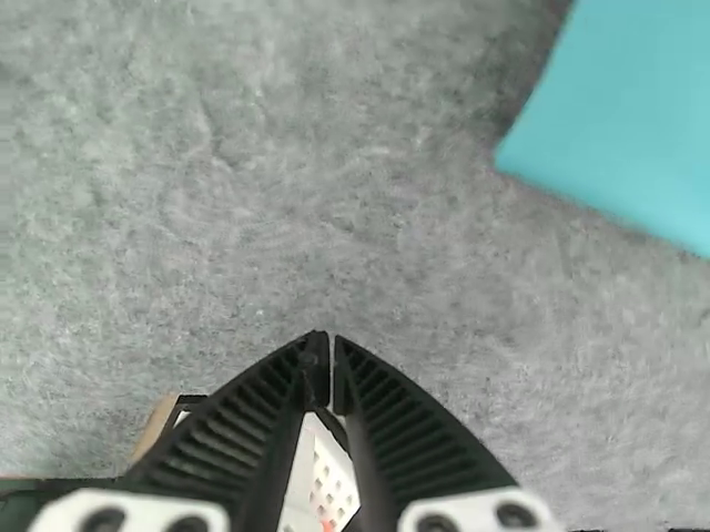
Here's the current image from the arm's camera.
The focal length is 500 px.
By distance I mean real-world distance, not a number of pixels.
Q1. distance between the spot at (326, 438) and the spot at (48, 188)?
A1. roughly 16.7 cm

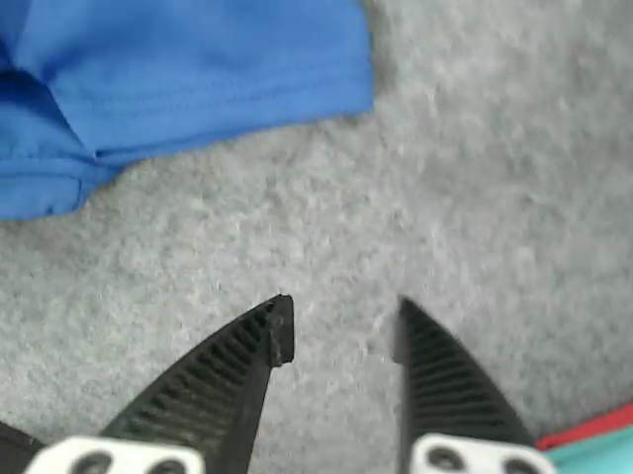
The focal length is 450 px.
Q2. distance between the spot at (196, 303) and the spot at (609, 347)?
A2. roughly 21.0 cm

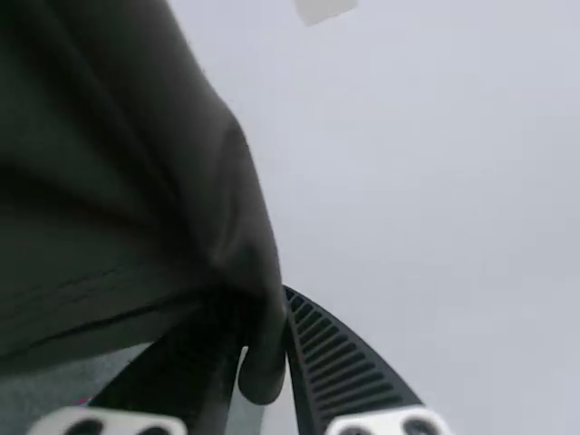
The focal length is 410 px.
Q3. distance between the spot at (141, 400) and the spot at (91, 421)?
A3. roughly 1.0 cm

